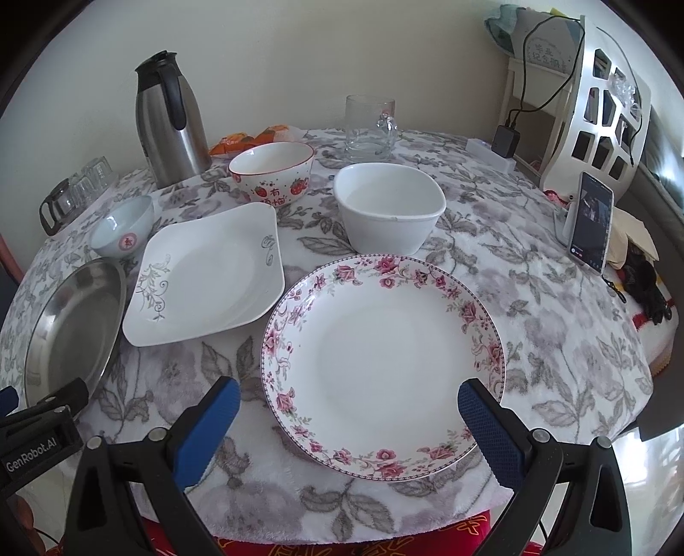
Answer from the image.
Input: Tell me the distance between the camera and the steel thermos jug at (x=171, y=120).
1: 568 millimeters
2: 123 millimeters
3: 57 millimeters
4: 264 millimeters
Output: 4: 264 millimeters
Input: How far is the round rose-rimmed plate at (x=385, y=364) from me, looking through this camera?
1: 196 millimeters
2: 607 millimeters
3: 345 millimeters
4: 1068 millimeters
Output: 1: 196 millimeters
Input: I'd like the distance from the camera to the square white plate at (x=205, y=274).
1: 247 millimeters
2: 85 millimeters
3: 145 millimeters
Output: 1: 247 millimeters
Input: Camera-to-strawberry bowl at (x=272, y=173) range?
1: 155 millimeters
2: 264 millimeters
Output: 2: 264 millimeters
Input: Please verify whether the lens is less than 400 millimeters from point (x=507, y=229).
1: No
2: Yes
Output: 2: Yes
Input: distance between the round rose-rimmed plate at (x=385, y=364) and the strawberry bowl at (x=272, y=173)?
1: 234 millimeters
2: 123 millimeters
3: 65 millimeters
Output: 1: 234 millimeters
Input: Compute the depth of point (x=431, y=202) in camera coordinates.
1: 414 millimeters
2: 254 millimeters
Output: 2: 254 millimeters
